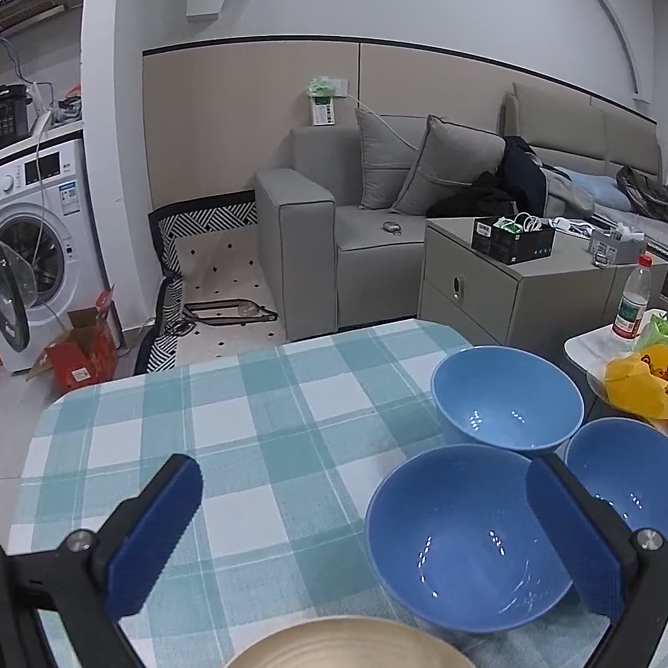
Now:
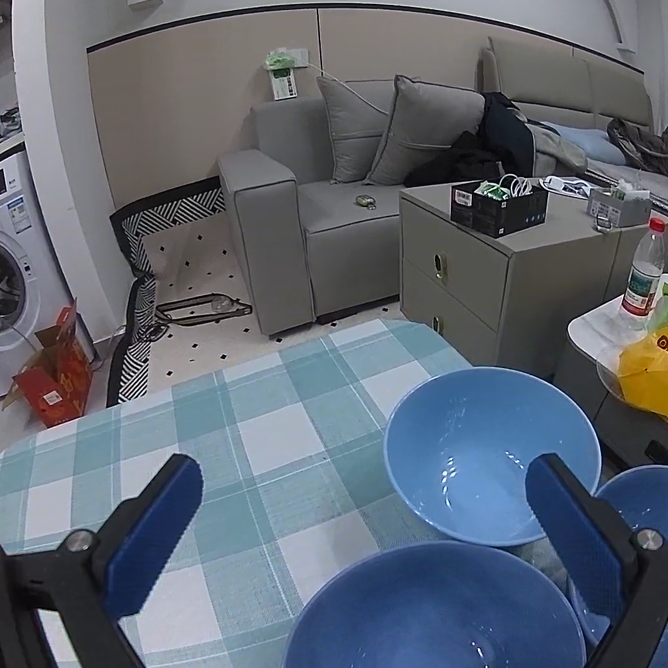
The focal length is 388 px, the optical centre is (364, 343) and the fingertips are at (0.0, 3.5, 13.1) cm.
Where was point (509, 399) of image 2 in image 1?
[518, 372]
